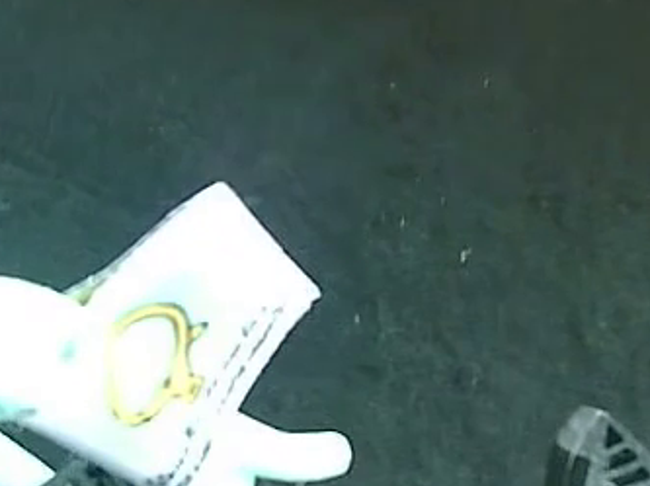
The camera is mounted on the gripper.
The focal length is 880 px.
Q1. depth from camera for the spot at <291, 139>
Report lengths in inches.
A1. about 11.5 in

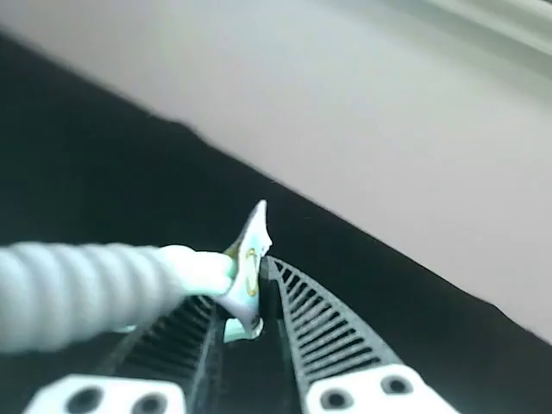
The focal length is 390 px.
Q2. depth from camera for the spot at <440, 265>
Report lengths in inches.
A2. about 18.0 in

